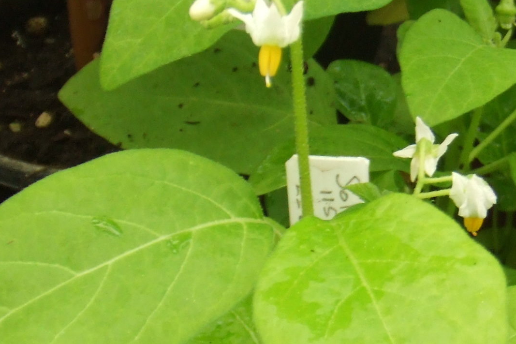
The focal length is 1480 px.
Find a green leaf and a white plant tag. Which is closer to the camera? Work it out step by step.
Green leaf: at (72, 284), depth ≈ 29.8 cm
White plant tag: at (327, 183), depth ≈ 36.7 cm
Compare the depths: 29.8 < 36.7
Closer to the camera: green leaf
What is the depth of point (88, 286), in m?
0.298
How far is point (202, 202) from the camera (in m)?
0.312
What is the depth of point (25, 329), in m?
0.293
